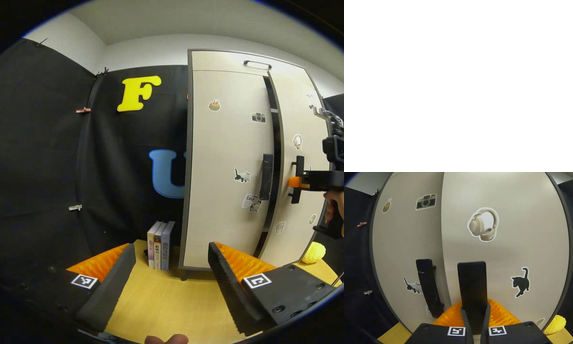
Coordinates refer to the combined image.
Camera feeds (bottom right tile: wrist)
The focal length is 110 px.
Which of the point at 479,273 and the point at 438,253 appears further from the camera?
the point at 438,253

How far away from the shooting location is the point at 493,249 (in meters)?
0.139

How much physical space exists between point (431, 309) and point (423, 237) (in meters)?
0.179

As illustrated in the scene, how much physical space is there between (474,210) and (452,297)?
0.155 m

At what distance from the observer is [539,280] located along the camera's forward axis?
0.459 ft

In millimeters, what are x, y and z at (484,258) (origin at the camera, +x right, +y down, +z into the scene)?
(37, 0, 142)

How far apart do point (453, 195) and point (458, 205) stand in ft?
0.073

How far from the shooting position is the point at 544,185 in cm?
9.2

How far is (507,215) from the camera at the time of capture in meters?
0.124

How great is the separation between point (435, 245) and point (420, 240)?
43 millimetres

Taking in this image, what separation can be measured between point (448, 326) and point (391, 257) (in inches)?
10.01

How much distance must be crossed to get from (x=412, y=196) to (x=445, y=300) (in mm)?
306

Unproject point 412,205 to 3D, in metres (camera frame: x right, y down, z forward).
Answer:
(-0.122, -0.146, 0.215)

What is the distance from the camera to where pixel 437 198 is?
0.196 meters

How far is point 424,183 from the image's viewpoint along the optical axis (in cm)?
19.8

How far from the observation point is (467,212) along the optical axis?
13.1 cm

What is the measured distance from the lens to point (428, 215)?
0.687 ft

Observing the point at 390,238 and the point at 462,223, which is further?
the point at 390,238

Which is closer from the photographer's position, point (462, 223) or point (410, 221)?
point (462, 223)

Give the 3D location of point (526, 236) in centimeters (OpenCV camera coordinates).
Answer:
(10.0, -3.6, 12.7)

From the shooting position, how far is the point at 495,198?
121 millimetres
